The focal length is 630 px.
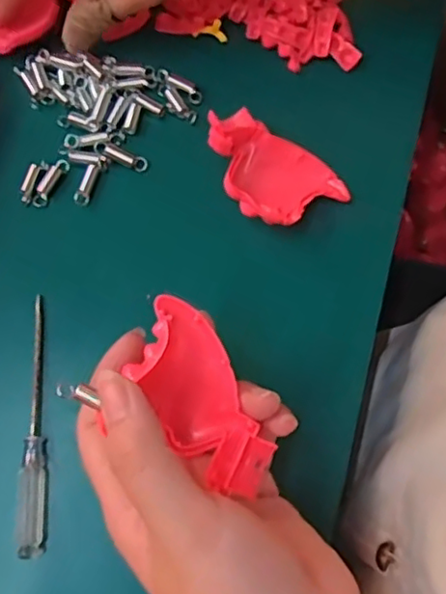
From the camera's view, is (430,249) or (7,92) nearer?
(7,92)

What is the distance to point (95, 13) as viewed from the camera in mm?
317

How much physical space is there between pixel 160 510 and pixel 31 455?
0.11 metres

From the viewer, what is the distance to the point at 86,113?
334 millimetres

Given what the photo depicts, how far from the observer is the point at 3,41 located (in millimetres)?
338

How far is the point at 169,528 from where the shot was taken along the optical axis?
19.3 centimetres

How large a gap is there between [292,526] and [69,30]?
0.861 ft

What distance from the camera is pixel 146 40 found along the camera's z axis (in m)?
0.35

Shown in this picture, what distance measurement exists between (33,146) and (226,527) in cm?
22.9

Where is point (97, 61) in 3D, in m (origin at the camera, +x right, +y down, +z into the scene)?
(-0.067, -0.125, 0.338)

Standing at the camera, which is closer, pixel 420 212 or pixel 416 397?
pixel 416 397

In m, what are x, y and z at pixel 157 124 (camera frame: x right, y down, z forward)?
(-0.035, -0.092, 0.341)

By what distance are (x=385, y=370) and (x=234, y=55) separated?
20.2cm

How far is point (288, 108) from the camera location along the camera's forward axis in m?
0.34

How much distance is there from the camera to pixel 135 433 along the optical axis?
19.9cm

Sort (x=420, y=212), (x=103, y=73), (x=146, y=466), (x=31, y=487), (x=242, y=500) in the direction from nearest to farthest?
(x=146, y=466) < (x=242, y=500) < (x=31, y=487) < (x=103, y=73) < (x=420, y=212)

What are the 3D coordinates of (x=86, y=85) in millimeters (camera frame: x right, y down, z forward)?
(-72, -112, 336)

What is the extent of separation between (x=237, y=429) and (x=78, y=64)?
212 millimetres

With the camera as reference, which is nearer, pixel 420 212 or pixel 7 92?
pixel 7 92

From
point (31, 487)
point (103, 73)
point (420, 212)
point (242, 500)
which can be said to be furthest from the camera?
point (420, 212)

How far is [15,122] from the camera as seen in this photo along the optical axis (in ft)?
1.11

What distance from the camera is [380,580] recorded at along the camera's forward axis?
0.29 m
